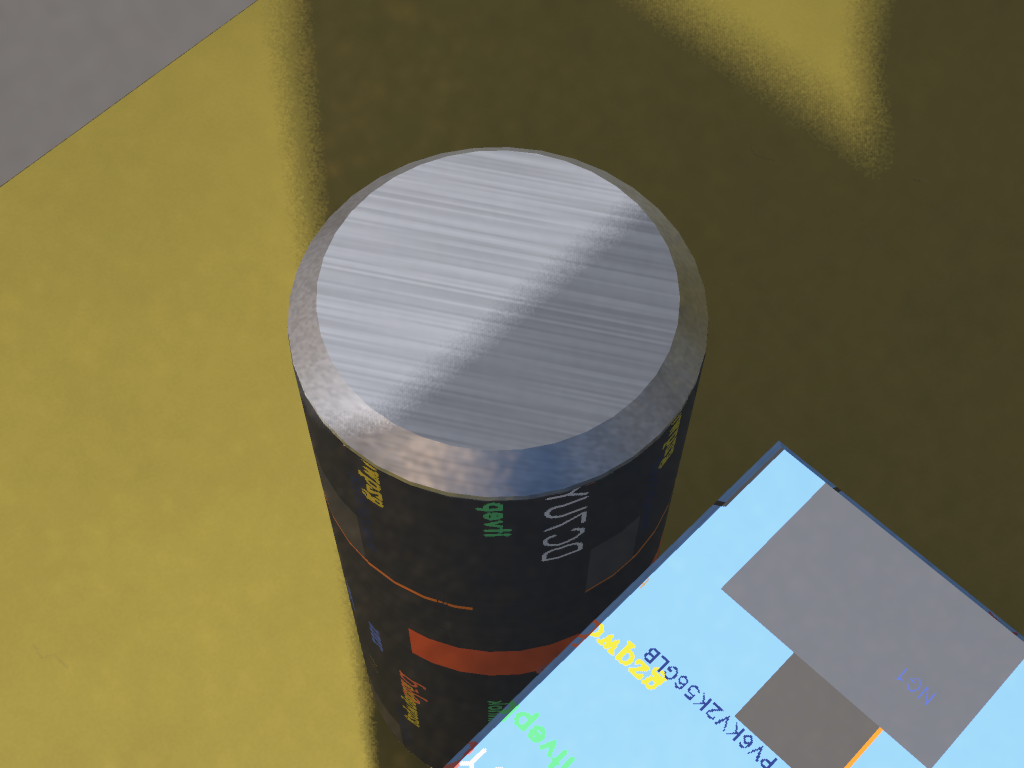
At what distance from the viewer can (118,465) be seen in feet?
1.018

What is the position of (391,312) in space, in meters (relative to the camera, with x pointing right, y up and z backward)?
(-0.015, 0.009, -0.171)

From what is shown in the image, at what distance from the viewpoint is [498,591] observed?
18.7 centimetres

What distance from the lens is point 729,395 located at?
32.1cm

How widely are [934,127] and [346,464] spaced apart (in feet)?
0.800

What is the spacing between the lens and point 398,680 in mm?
236

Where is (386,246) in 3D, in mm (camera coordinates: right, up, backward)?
(-16, 17, -176)

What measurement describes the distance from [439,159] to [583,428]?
0.044 m

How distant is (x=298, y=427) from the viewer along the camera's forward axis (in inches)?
12.43

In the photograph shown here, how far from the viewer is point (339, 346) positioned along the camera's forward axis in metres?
0.168

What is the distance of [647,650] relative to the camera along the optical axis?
11.5 centimetres

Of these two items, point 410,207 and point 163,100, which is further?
point 163,100

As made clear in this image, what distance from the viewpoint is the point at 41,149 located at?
124.9cm

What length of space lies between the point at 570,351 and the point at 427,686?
0.083m

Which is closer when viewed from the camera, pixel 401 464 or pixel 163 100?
pixel 401 464

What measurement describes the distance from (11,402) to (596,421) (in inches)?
7.83

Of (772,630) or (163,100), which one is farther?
(163,100)

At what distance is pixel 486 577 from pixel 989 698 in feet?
0.267

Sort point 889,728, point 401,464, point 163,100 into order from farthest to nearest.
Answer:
1. point 163,100
2. point 401,464
3. point 889,728

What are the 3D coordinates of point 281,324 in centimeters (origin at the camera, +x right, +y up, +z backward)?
(-5.5, 1.4, -33.0)

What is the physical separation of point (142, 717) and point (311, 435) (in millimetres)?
124

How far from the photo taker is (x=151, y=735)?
10.99 inches

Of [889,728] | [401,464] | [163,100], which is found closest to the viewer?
[889,728]
